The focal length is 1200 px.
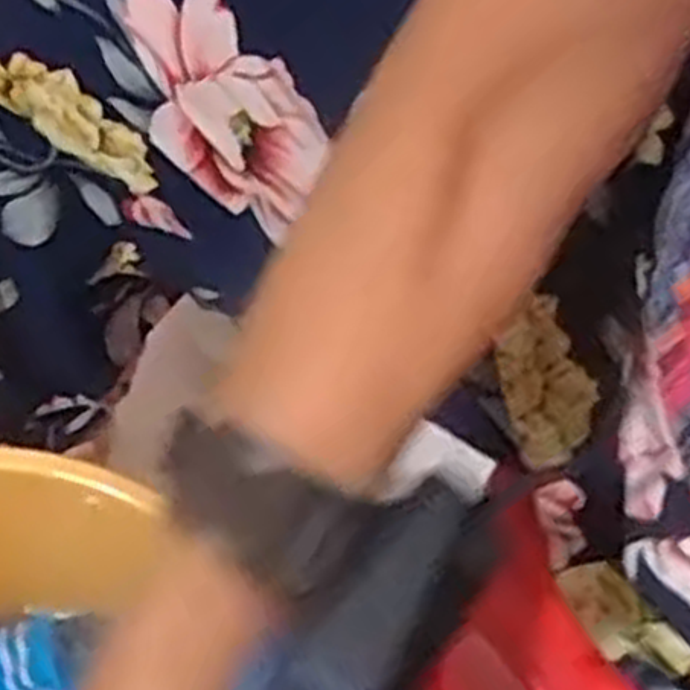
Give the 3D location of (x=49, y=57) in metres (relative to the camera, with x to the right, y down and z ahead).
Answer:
(-0.122, -0.119, 0.478)

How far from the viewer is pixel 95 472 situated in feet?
1.665

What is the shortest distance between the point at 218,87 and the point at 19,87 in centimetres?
9.3

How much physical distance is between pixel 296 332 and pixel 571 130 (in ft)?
0.320

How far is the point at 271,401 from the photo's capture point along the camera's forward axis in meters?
0.356

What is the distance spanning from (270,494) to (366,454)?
0.031 meters

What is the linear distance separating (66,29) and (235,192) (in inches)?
3.81

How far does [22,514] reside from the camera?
56.2 cm

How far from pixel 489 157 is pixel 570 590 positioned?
19.3 cm

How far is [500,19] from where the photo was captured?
1.066 ft

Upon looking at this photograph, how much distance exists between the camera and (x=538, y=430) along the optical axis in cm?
47.6

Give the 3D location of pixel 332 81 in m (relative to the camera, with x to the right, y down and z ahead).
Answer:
(-0.004, -0.105, 0.474)

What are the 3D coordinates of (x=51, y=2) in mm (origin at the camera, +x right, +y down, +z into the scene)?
(-118, -138, 463)

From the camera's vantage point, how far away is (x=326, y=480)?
14.05 inches

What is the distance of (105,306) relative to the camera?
622mm

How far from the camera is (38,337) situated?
0.603 metres

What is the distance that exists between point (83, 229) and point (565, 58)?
305 mm

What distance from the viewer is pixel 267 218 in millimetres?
494
